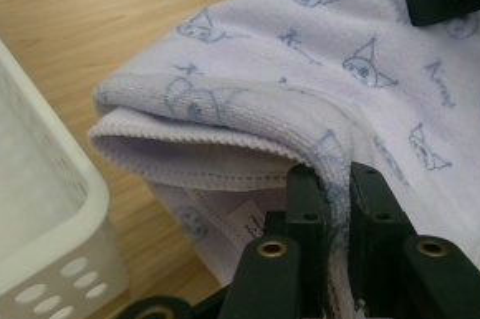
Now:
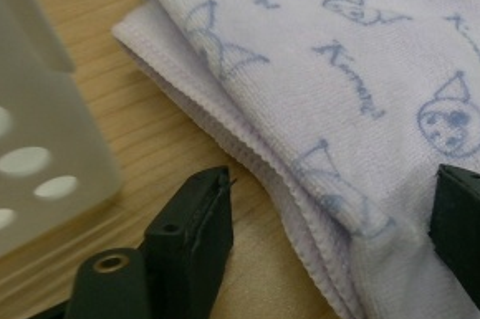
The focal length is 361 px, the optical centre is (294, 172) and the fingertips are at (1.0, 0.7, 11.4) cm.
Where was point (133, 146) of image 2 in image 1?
[133, 257]
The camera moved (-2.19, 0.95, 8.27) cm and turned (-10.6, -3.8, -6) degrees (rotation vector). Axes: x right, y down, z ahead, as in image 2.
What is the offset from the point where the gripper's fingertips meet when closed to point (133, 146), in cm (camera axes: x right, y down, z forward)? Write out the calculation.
In image 1: (133, 257)
Lens distortion: small, but there's too little parallax to triangulate reliably
Depth by eye ≈ 12.0 cm
Right of the camera = (x - centre x) · depth / focal length = (133 - 294) · 12.0 / 361 = -5.4 cm
Down from the camera = (y - centre y) · depth / focal length = (146 - 172) · 12.0 / 361 = -0.9 cm
From the fingertips = (right, down, depth) - fingertips = (-5.4, -0.9, 12.0) - (1.0, 0.7, 11.4) = (-6.4, -1.6, 0.6) cm
Between the fingers? no
